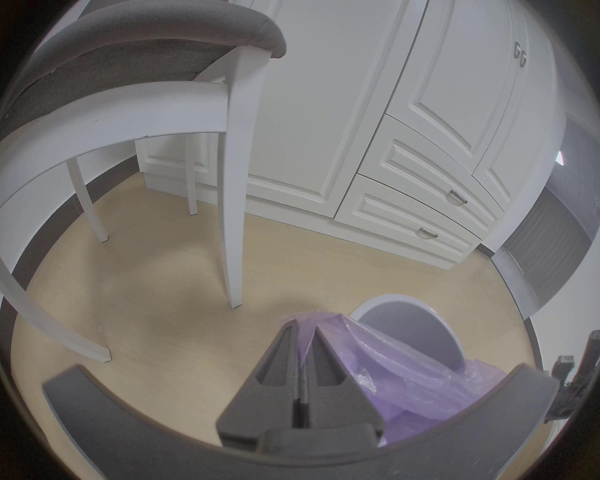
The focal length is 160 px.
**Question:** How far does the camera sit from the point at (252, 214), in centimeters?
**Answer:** About 58.8 cm from the camera.

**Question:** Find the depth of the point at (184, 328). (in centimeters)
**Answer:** I'd say 26.8 cm.

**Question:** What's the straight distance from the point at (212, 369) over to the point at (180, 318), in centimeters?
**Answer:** Approximately 12.9 cm.

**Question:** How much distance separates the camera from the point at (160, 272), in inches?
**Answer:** 12.9 in or so.

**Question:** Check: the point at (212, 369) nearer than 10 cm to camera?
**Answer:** no

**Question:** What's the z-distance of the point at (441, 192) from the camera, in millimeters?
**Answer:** About 433 mm from the camera.

